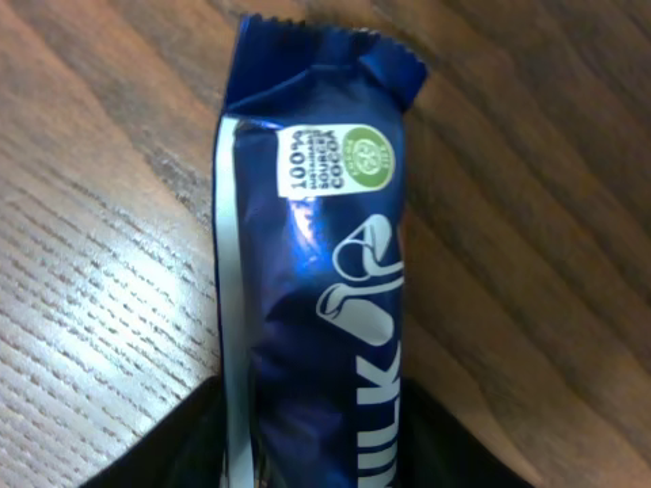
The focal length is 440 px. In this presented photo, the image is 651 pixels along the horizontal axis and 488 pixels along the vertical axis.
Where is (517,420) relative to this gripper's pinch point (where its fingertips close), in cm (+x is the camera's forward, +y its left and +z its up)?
(0.6, -4.8, -0.6)

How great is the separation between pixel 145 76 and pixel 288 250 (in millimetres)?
49

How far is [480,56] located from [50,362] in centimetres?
11.0

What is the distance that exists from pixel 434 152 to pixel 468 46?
21mm

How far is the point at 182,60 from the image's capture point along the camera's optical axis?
0.085 meters

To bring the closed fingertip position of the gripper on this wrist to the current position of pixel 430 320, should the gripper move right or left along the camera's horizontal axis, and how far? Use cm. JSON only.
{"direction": "right", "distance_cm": 2.7}

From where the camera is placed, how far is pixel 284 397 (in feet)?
0.230

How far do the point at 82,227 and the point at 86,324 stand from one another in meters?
0.021

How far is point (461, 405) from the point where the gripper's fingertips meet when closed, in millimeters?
36

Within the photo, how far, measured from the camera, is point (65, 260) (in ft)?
0.294

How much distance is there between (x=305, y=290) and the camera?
6.6 cm

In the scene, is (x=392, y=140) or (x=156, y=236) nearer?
(x=392, y=140)

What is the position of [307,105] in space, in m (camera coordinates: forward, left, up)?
(0.066, 0.003, 0.021)

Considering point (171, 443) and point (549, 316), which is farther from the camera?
point (549, 316)

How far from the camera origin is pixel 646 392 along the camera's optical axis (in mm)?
102

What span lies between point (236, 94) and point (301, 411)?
5.1 cm

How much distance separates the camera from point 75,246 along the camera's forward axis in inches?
3.51

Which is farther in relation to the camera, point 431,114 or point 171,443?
point 431,114

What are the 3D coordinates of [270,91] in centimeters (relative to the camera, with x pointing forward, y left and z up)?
(6.8, 0.9, 2.4)

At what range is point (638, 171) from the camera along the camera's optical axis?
0.094 meters

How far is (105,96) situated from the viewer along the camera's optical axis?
0.278 feet

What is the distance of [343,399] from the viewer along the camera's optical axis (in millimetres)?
68

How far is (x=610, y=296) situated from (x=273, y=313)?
7.7cm

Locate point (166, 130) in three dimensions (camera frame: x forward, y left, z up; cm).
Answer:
(8.7, 3.2, 2.3)
